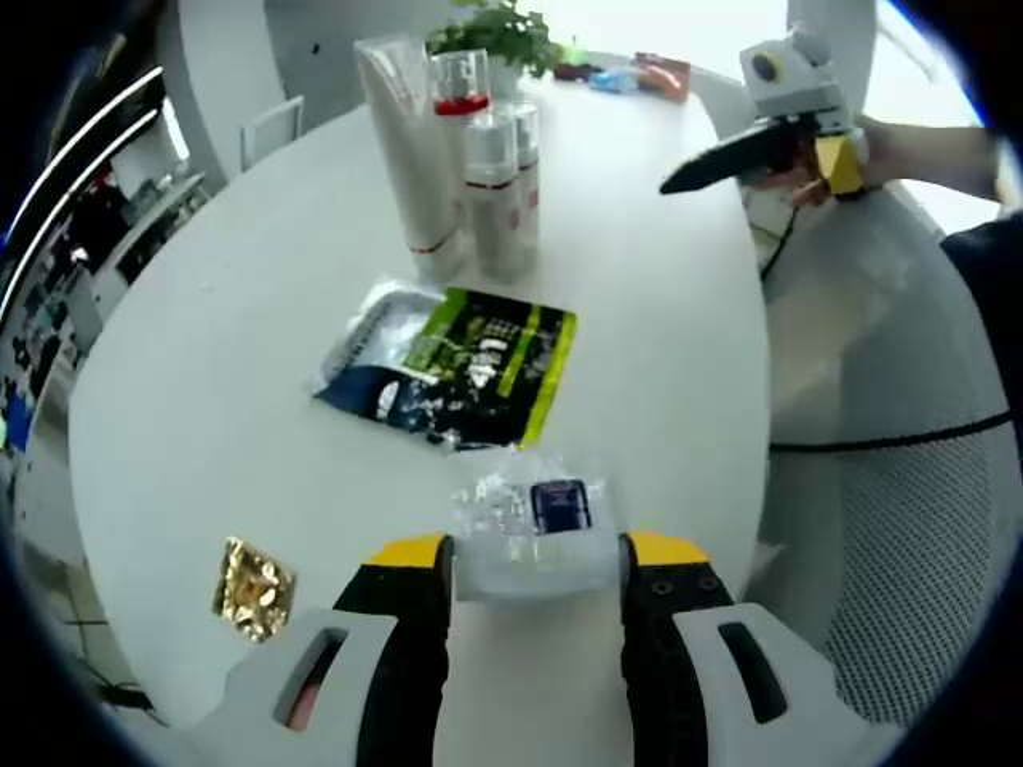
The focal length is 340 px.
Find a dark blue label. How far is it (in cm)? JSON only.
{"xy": [541, 524], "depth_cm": 12.4}
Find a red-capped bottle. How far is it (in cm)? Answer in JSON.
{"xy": [461, 99], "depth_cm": 17.1}
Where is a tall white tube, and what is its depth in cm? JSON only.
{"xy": [402, 151], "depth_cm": 15.8}
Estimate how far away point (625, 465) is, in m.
0.177
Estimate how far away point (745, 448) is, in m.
0.177
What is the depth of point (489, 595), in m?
0.107
